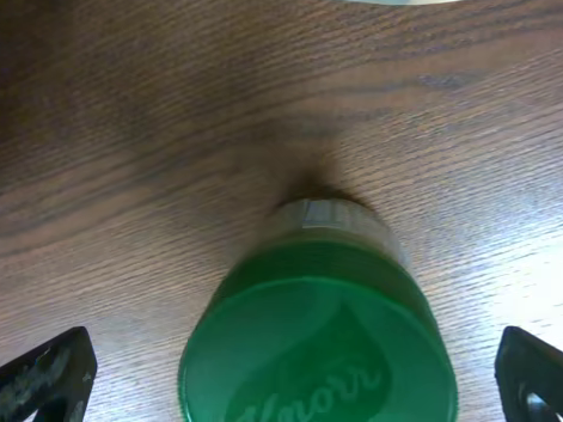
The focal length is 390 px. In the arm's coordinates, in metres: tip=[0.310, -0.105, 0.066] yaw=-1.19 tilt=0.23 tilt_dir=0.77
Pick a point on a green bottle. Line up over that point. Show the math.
Green bottle: at (314, 349)
Where the gripper would land: (297, 347)
Gap right in the picture ≈ 0.004 m
Gap up in the picture ≈ 0.006 m
Picture right, in the arm's axes = (cos(yaw), sin(yaw)) = (cos(-1.19), sin(-1.19)) = (0.372, -0.928)
Picture up, in the arm's axes = (-sin(yaw), cos(yaw)) = (0.928, 0.372)
Move = gap right × picture right + gap up × picture up = 0.004 × (0.372, -0.928) + 0.006 × (0.928, 0.372) = (0.007, -0.001) m
New position = tip + move = (0.310, -0.105) + (0.007, -0.001) = (0.317, -0.106) m
Length of the move = √(0.007² + (-0.001)²) = 0.007 m
Lined up before moving (within 0.02 m)? 0.007 < 0.02, so yes
